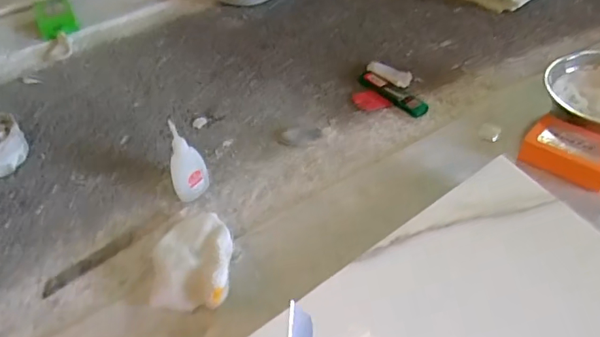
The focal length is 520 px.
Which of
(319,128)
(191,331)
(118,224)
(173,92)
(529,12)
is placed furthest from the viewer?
(529,12)

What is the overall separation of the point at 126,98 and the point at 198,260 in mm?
352

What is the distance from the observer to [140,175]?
2.087ft

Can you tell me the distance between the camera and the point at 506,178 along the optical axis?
528 millimetres

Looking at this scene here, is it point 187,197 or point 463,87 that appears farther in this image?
point 463,87

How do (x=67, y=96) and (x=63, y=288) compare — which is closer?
(x=63, y=288)

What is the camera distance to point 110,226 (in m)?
0.582

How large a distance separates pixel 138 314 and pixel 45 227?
0.609 ft

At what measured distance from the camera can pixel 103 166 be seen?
0.647 metres

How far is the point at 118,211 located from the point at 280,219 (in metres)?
0.190

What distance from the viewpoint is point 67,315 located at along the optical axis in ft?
1.650

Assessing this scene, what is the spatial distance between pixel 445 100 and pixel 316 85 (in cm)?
18.3

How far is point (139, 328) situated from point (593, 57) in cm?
62.9

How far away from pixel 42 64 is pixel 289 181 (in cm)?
48.6

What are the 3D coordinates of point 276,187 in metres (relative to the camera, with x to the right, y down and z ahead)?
(-0.027, 0.022, 0.608)

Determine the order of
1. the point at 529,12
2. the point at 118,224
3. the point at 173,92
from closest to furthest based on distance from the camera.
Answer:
the point at 118,224 → the point at 173,92 → the point at 529,12

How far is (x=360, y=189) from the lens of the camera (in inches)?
23.07

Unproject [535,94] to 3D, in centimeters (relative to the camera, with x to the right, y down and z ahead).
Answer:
(30.7, -9.7, 67.4)

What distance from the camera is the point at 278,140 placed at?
670 millimetres

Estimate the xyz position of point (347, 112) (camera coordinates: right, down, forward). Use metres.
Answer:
(0.064, -0.076, 0.702)

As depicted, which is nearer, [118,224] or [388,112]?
[118,224]

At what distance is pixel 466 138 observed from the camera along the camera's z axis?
0.637m

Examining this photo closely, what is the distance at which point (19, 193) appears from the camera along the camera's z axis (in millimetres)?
632
